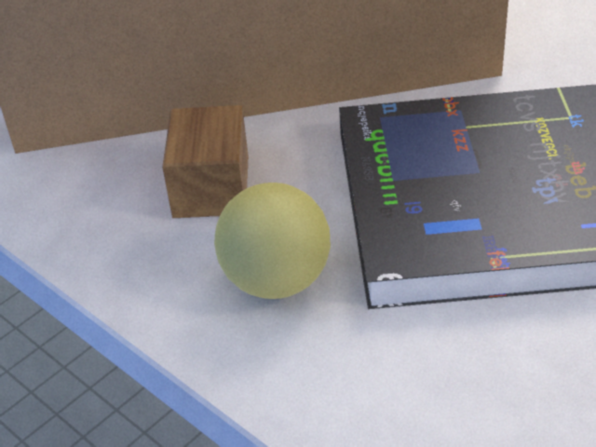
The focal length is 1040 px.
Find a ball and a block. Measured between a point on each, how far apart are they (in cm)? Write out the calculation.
Ball: at (272, 240), depth ≈ 48.1 cm
Block: at (205, 159), depth ≈ 54.2 cm
Gap across the image ≈ 5.5 cm
Depth gap = 54.2 − 48.1 = 6.1 cm
Total distance = √(gap across the image² + depth gap²) = √(5.5² + 6.1²) = 8.2 cm
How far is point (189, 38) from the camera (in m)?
0.588
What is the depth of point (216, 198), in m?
0.557
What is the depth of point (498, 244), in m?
0.510
